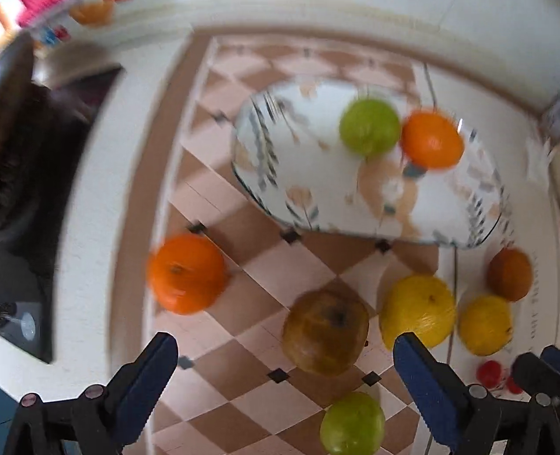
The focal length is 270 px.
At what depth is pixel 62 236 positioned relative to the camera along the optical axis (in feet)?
0.752

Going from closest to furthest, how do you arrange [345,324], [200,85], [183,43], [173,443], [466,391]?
[466,391]
[345,324]
[173,443]
[200,85]
[183,43]

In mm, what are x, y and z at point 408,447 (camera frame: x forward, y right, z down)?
(175, 128, 212)

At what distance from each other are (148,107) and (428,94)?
0.341m

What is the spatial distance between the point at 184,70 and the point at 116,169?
148 millimetres

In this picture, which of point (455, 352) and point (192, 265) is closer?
point (192, 265)

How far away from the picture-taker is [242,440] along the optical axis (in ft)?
0.595

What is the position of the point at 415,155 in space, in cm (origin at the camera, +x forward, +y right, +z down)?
(21.7, 12.2, -6.8)

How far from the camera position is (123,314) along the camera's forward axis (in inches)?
8.26

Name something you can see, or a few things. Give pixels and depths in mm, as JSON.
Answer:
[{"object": "brownish round fruit", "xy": [325, 330], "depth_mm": 153}]

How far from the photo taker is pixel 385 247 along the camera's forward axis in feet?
0.743

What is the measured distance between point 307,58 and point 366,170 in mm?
171

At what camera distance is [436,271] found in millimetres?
221

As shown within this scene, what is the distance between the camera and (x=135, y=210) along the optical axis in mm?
235

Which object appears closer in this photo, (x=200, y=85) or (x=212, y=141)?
(x=212, y=141)

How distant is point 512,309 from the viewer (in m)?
0.209

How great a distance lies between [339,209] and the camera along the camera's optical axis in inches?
8.81

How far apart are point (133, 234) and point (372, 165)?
235mm
